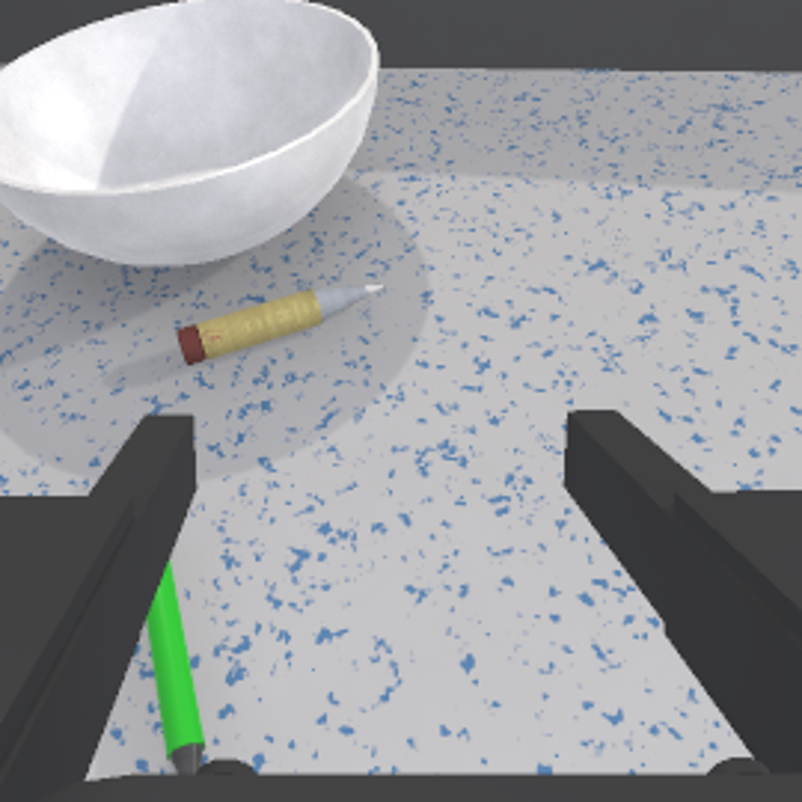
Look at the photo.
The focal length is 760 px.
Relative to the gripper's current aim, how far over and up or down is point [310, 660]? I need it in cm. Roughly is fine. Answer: Adjust 1 centimetre left and 8 centimetres down.
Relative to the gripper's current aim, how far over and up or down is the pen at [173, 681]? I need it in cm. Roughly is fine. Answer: Adjust 5 centimetres left and 8 centimetres down.
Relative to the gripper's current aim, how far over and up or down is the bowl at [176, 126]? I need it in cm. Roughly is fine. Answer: Adjust 9 centimetres left and 7 centimetres up.
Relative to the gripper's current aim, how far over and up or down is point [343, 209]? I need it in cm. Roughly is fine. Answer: Adjust 0 centimetres left and 3 centimetres up.
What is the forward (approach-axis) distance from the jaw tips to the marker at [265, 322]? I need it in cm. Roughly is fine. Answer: 16 centimetres along the approach axis.
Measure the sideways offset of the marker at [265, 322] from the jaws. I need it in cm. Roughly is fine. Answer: 3 centimetres left.
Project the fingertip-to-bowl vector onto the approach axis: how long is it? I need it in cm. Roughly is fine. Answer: It's 30 centimetres.
